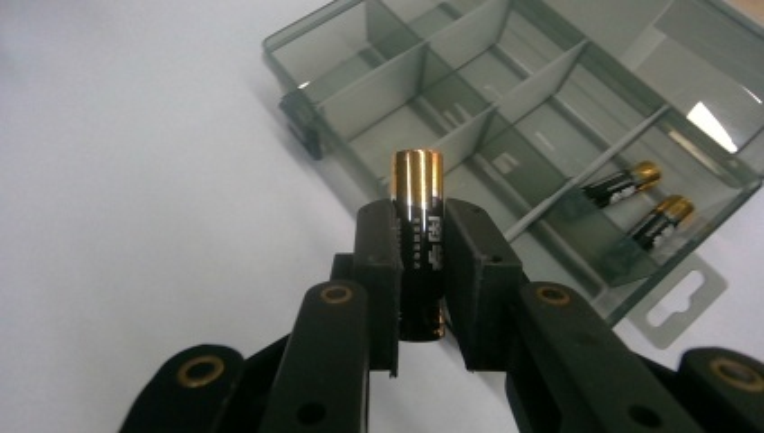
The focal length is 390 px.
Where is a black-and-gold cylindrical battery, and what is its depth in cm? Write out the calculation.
Position in the image: (417, 163)
Edges: (416, 150), (418, 339)
Size in pixels = sqrt((418 - 416)^2 + (339 - 150)^2) = 189 px
True size ≈ 5.1 cm
Distance = focal length * true size / size in pixels = 390 * 5.1 / 189 = 10.5 cm
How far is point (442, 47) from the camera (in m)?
0.204
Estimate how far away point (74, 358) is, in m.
0.179
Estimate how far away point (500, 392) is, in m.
0.173
